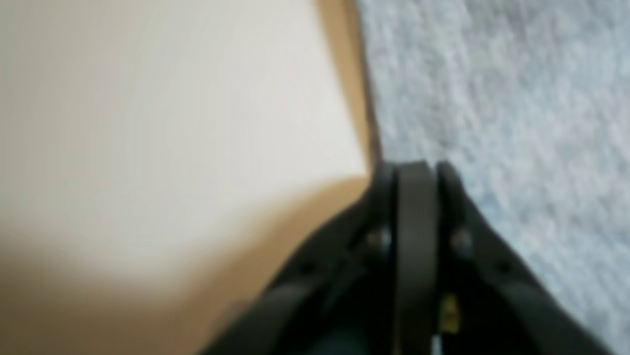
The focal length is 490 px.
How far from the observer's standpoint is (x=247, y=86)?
0.453 feet

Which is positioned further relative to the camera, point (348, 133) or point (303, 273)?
point (348, 133)

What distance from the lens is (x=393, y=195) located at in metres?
0.106

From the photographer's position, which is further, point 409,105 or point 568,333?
point 409,105

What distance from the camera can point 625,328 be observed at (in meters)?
0.109

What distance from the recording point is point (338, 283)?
0.085 metres

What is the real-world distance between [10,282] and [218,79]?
93 mm

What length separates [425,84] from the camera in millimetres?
129

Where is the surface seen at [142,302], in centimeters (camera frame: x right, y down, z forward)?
(-4.9, 3.7, 15.2)

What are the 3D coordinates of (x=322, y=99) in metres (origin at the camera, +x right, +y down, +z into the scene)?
(0.003, -0.020, 0.132)

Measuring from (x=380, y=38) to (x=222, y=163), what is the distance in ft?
0.179

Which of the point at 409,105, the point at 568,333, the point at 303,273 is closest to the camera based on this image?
the point at 568,333

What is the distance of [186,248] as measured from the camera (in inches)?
5.75

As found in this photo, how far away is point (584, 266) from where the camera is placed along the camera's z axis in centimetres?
11.4

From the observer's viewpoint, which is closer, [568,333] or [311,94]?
[568,333]

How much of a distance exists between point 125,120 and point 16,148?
0.123 ft

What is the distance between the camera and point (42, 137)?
16.1 centimetres

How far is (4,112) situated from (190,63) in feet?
0.204

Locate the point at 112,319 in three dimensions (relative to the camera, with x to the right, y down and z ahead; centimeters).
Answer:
(-5.9, 4.3, 15.6)

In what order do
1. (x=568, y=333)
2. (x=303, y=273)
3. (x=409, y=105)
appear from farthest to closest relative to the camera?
(x=409, y=105) → (x=303, y=273) → (x=568, y=333)

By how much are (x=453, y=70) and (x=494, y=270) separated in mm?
66

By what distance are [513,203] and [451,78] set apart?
3.8cm

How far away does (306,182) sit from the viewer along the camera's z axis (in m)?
0.133
